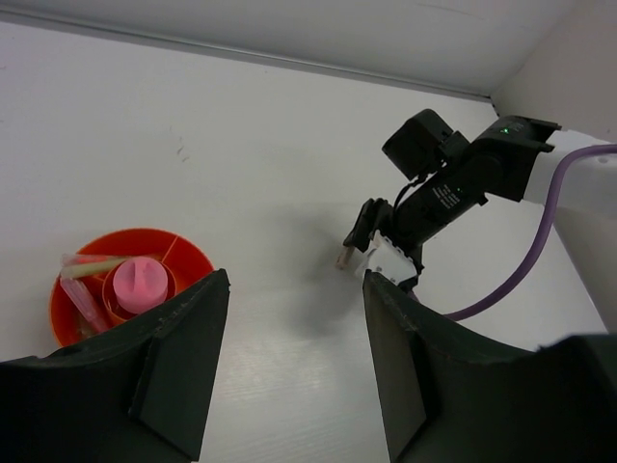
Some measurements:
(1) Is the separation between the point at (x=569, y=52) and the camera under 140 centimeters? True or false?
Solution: True
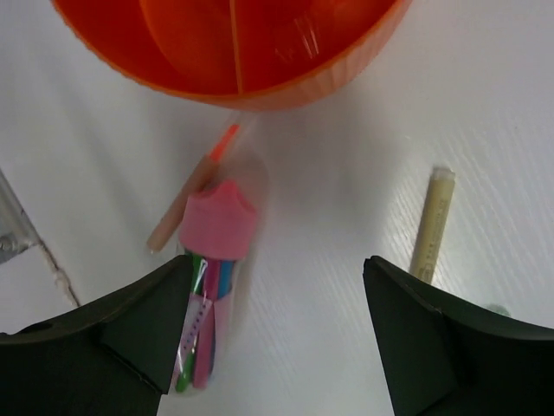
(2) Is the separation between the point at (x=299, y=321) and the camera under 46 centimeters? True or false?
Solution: True
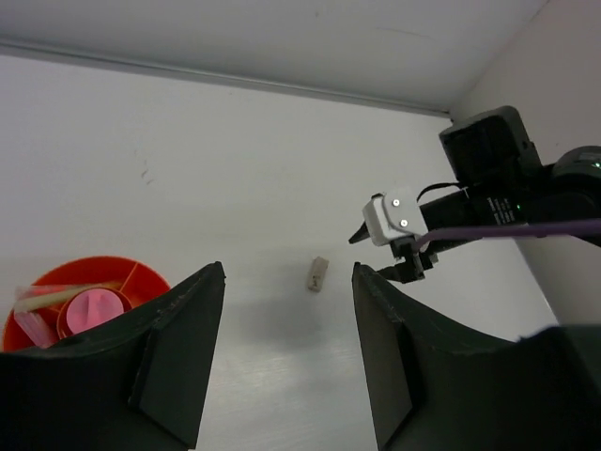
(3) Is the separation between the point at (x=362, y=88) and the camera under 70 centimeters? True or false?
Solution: False
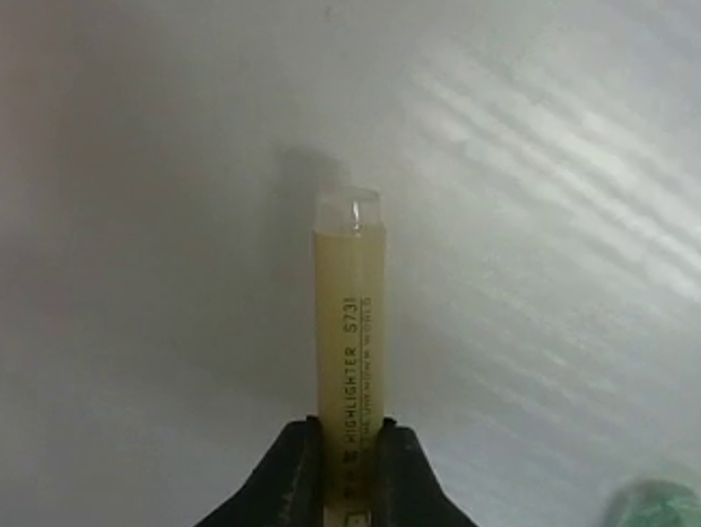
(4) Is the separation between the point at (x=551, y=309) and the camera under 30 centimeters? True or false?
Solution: True
